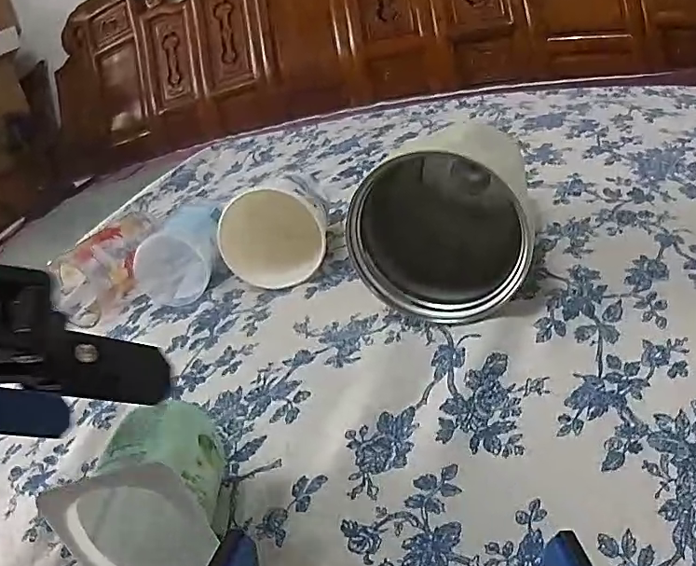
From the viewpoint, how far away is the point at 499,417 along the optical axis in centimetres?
22.5

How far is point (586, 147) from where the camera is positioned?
0.468m

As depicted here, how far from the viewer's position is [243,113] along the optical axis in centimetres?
161.8

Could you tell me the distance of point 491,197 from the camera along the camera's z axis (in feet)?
0.954

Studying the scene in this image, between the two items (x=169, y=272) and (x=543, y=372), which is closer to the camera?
(x=543, y=372)

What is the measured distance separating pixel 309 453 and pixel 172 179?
65.5 cm

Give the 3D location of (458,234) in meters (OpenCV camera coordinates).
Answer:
(0.059, -0.027, 0.304)

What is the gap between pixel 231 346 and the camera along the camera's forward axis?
34.0 centimetres

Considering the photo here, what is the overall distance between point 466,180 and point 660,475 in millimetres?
170

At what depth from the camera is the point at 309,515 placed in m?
0.208

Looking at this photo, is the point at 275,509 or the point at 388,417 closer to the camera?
the point at 275,509

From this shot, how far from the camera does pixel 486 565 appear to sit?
0.548ft

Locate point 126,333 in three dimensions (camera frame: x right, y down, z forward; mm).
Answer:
(-167, 32, 409)

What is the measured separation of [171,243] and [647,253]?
316mm

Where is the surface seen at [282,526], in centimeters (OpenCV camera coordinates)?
(-2.7, 9.3, 20.8)

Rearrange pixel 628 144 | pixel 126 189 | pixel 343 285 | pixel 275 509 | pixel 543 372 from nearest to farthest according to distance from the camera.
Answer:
1. pixel 275 509
2. pixel 543 372
3. pixel 343 285
4. pixel 628 144
5. pixel 126 189

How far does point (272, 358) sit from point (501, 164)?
15.9 cm

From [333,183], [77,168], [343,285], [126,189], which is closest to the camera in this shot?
[343,285]

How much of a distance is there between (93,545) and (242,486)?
71 millimetres

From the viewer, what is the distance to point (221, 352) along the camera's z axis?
1.109ft

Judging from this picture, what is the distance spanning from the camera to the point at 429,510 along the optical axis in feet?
0.634

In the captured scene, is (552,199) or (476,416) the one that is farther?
(552,199)

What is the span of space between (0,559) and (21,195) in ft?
6.240
